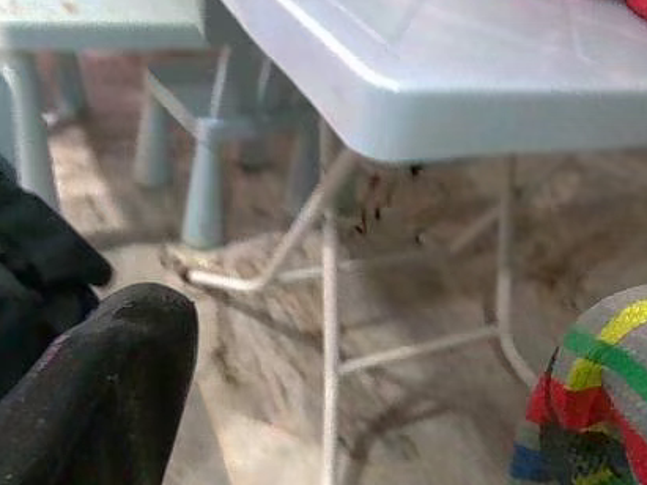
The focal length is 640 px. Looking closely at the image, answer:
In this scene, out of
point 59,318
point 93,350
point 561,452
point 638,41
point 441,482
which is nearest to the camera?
point 93,350

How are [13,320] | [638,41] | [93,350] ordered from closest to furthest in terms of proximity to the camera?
[93,350] → [13,320] → [638,41]

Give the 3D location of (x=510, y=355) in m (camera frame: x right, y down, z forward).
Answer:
(0.347, 0.209, 1.149)

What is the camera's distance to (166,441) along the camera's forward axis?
0.298ft

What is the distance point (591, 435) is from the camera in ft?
0.329

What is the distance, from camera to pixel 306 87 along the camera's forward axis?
16.62 inches

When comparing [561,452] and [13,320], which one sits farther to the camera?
[13,320]

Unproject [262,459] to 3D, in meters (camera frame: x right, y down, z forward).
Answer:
(-0.100, 0.352, 1.013)

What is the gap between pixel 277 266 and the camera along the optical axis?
1050 millimetres

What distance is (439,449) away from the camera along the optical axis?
108.0 cm

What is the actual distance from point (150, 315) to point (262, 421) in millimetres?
1031

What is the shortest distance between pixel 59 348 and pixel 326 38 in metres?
0.340

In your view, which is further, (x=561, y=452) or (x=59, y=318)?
(x=59, y=318)

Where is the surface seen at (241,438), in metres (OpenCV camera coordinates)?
(-0.136, 0.326, 1.040)

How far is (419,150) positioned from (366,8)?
0.137 metres

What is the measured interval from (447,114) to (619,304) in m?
0.266

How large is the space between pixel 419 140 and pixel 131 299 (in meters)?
0.282

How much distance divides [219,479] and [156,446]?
0.963 metres

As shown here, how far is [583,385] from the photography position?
0.094 meters

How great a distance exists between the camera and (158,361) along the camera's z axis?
8.4 centimetres

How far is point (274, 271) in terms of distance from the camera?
1.069 meters

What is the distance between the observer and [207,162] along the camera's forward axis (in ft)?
4.268

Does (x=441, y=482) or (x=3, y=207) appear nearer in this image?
(x=3, y=207)
